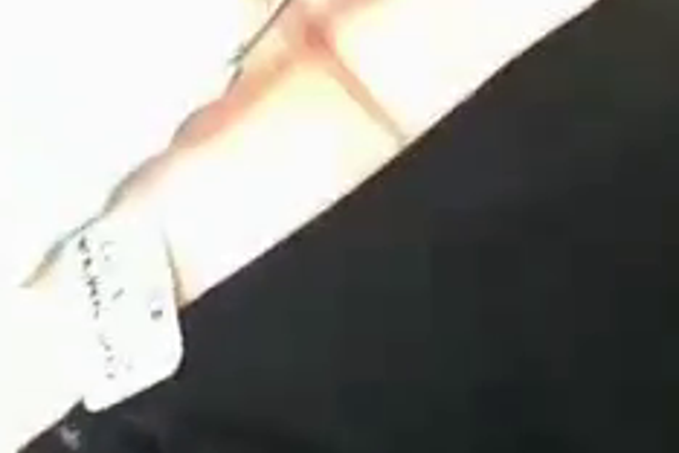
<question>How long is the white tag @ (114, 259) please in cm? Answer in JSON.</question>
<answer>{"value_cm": 4.6}</answer>
